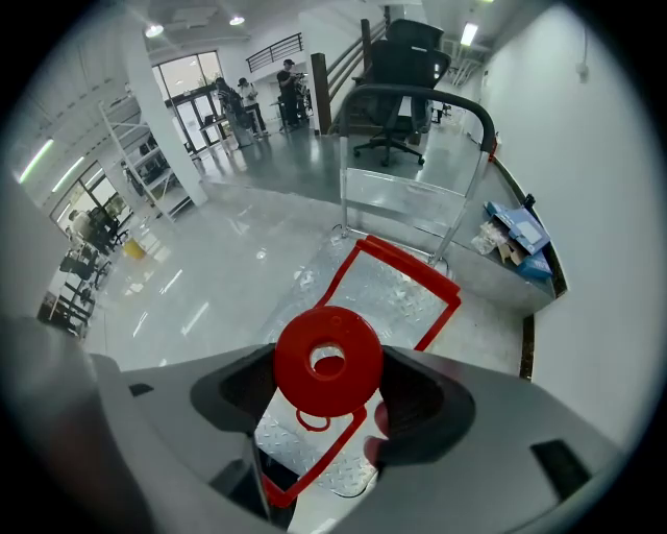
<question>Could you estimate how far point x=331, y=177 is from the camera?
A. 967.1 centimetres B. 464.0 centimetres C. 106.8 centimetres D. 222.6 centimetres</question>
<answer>C</answer>
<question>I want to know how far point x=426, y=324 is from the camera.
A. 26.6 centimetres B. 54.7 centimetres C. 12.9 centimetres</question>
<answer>B</answer>
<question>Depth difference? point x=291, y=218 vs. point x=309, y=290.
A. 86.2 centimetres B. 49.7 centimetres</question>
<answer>B</answer>
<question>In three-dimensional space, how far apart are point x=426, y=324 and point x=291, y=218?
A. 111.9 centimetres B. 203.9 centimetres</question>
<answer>A</answer>
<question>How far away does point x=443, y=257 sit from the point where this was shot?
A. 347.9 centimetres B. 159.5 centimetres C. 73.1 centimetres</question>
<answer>C</answer>
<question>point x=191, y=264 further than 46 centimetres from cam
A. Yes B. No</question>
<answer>A</answer>
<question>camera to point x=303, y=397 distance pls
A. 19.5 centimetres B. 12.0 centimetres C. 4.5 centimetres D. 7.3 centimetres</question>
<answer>D</answer>
